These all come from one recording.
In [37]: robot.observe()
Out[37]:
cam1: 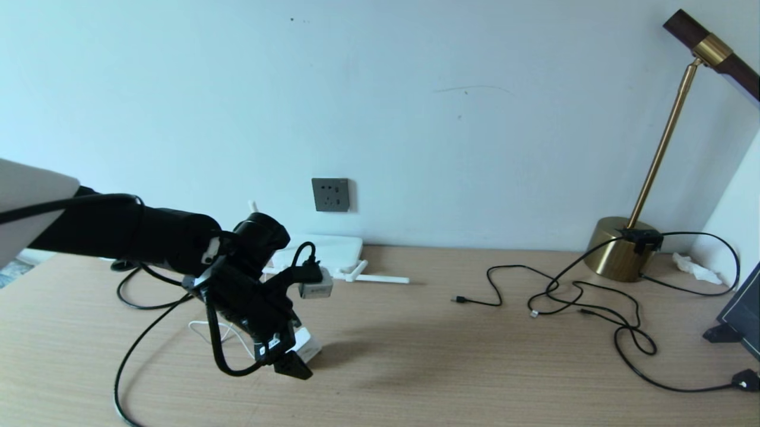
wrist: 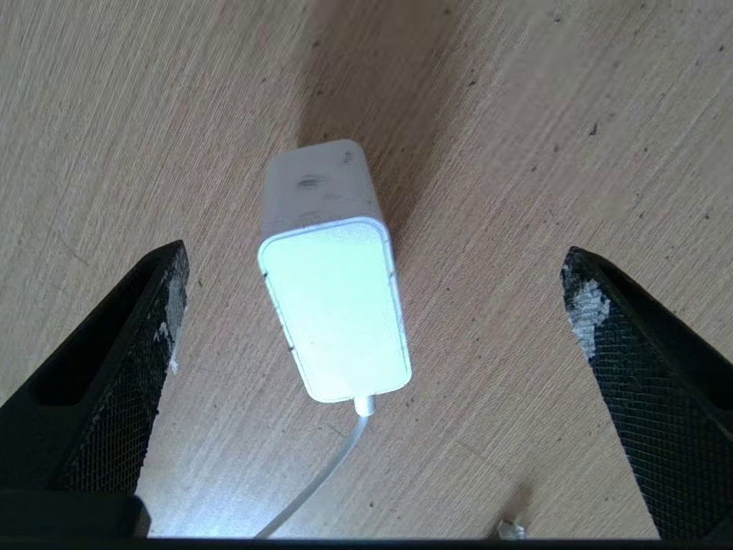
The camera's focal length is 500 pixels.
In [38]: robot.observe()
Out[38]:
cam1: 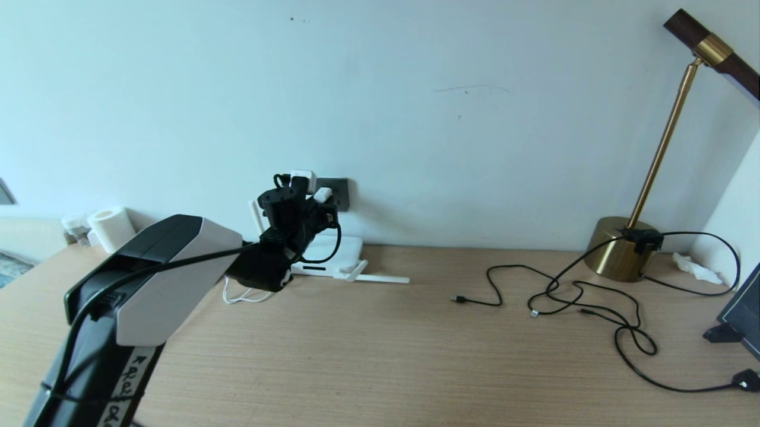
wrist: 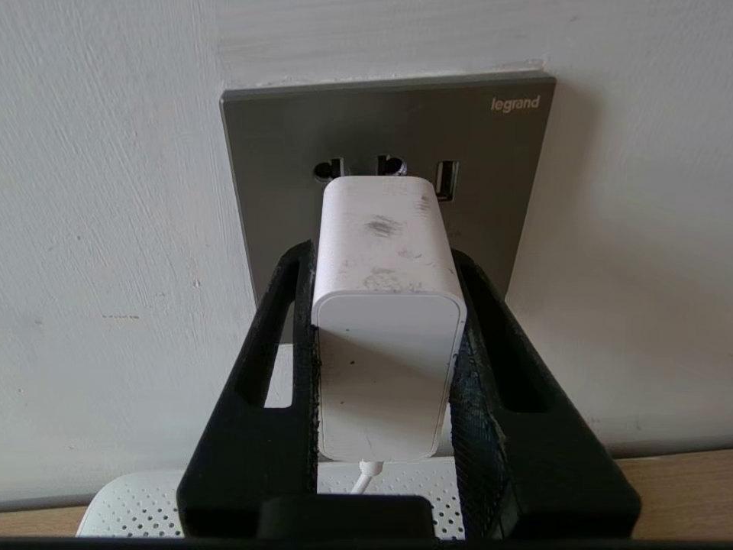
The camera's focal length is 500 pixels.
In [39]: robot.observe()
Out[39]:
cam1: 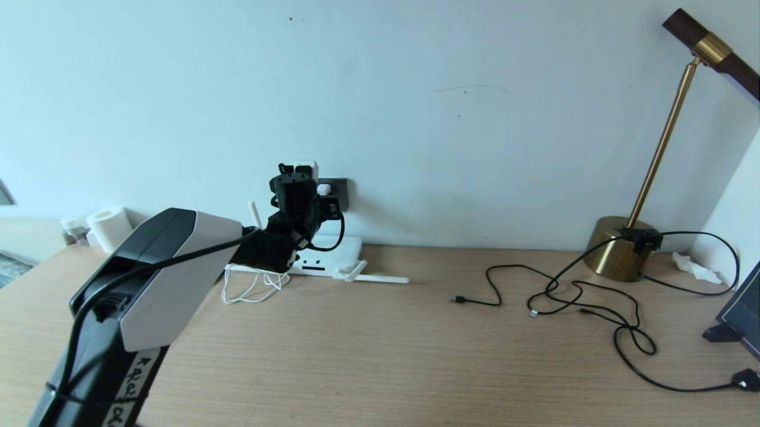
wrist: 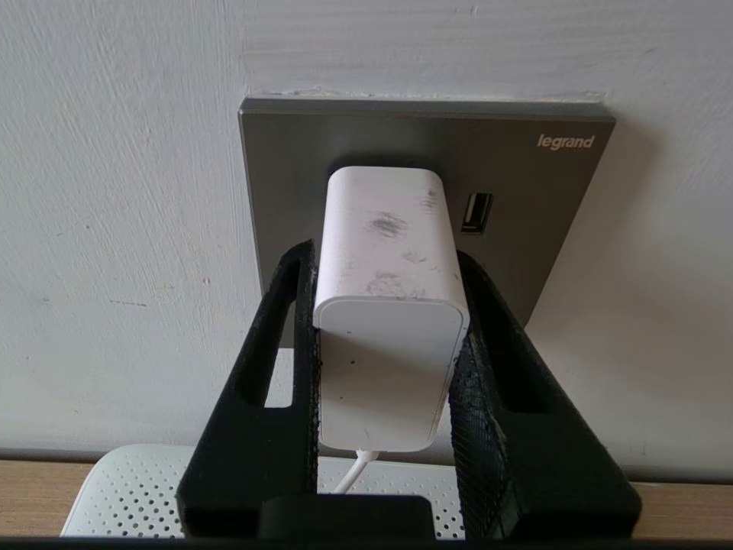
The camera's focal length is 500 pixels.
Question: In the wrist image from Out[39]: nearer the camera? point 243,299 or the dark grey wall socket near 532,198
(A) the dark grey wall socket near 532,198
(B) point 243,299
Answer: A

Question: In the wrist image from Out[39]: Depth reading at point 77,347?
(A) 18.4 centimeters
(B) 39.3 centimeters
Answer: A

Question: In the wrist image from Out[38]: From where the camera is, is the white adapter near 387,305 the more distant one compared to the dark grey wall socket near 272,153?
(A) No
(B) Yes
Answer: A

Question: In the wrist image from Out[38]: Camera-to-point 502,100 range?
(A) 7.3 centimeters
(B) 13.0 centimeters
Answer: B

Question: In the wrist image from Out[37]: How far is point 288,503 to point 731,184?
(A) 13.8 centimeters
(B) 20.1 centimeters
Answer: B

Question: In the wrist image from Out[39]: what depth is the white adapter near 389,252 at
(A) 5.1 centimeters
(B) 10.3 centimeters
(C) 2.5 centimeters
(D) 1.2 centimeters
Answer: B

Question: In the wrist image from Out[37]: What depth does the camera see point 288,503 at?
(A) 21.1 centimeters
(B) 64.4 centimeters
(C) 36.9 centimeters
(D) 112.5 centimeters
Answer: A

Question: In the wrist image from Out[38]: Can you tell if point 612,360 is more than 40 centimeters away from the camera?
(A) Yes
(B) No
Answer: B

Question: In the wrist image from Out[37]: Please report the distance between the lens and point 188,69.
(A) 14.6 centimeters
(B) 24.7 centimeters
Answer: A

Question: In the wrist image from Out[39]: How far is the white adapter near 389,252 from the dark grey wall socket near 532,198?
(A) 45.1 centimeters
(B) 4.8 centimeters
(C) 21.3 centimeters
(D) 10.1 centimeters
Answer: B

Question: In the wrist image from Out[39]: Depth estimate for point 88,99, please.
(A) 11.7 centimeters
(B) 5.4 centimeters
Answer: A

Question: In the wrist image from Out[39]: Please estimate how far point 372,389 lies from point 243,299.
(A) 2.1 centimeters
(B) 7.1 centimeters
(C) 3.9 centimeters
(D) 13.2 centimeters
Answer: B

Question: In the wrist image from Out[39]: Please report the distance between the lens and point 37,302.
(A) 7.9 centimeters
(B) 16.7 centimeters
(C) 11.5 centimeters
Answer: B

